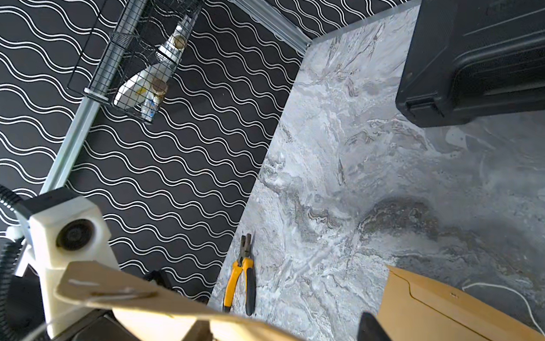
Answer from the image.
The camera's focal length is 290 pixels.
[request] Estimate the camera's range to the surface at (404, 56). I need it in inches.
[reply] 18.4 in
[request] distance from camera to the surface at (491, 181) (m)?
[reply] 0.298 m
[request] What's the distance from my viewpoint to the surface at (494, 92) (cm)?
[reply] 29.3 cm
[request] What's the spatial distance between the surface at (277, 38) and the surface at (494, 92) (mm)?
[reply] 622 mm
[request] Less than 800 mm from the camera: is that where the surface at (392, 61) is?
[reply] Yep
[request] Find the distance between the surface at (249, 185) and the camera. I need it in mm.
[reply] 819 mm
